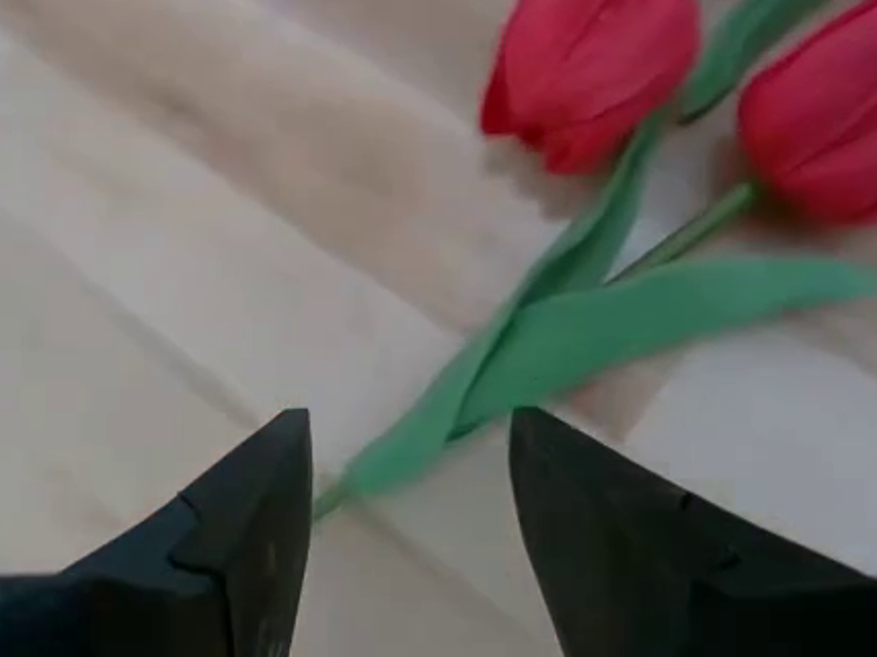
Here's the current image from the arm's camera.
<question>Printing this photo line by line beginning at the top, would the bloom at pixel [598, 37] start printing earlier than the leaf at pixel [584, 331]?
Options: no | yes</question>
<answer>yes</answer>
<question>Would a small pan to the left move the bloom closer to the edge of the picture?
Options: no | yes</question>
<answer>yes</answer>
<question>If the items were numbered upward starting from the bottom of the picture, which of the bloom or the leaf gets the smaller number?
Options: the bloom | the leaf</question>
<answer>the leaf</answer>
<question>If this photo were rotated 90 degrees clockwise, would the bloom end up nearer the bottom or top?
Options: top | bottom</question>
<answer>bottom</answer>
